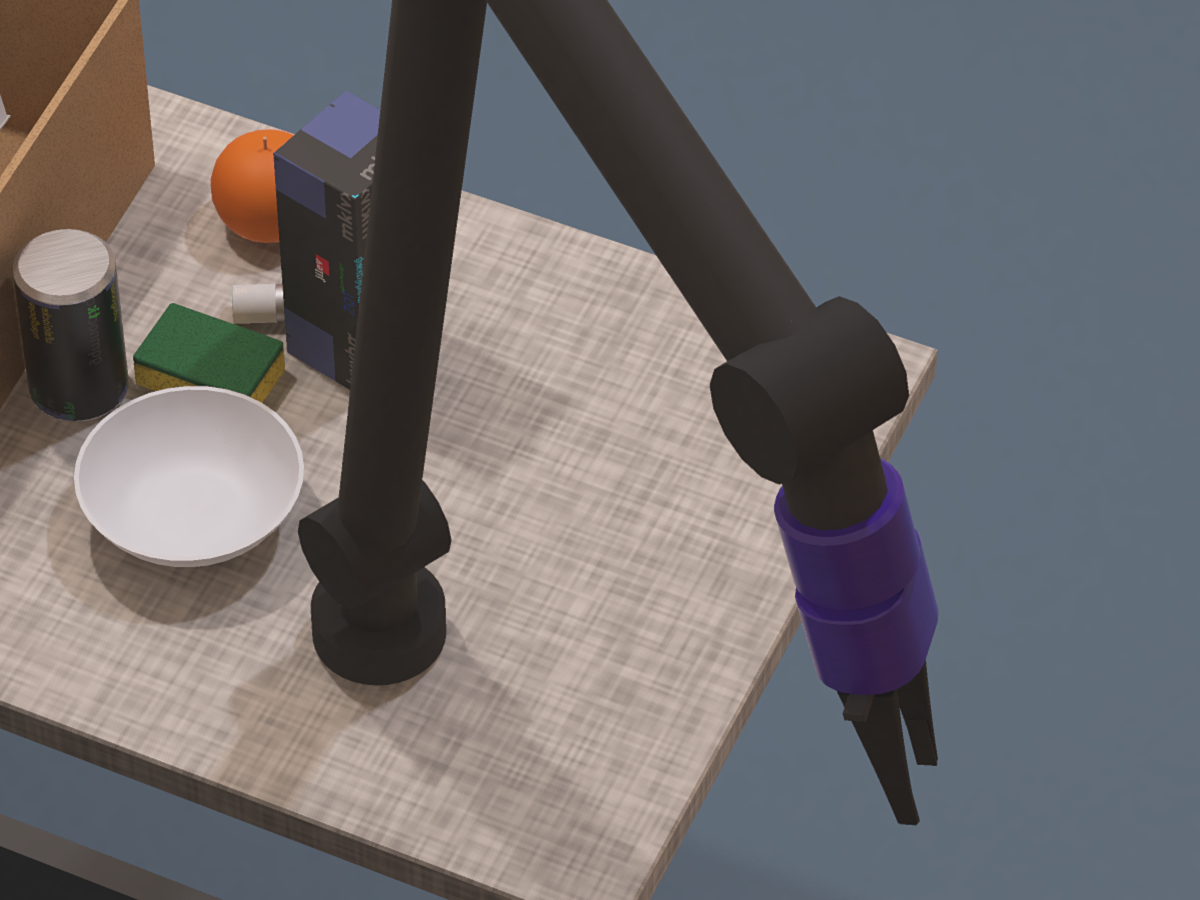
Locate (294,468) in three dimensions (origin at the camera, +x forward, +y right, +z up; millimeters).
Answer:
(2874, -196, -12)

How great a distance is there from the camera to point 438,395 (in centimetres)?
296.4

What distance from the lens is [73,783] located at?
365.5cm

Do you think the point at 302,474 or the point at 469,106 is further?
the point at 302,474

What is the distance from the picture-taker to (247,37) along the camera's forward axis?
166.35 inches

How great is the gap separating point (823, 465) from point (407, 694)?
2.363ft

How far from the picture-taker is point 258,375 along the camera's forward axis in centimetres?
293.7

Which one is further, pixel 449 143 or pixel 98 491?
pixel 98 491

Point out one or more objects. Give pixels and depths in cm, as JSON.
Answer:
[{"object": "can", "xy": [71, 324], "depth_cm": 287.0}, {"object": "bowl", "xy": [189, 475], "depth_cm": 291.2}]

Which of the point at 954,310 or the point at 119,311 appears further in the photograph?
the point at 954,310

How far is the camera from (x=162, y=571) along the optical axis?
9.397 ft

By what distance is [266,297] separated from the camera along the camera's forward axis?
298.6cm

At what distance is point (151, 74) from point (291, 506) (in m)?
1.420

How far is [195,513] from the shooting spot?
2.891 meters

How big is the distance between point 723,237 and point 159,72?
2.127 m

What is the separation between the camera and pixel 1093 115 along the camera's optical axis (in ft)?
13.664

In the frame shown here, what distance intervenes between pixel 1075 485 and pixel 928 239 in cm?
31.3

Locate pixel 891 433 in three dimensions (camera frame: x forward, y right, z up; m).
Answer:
(2.947, 0.192, 0.011)
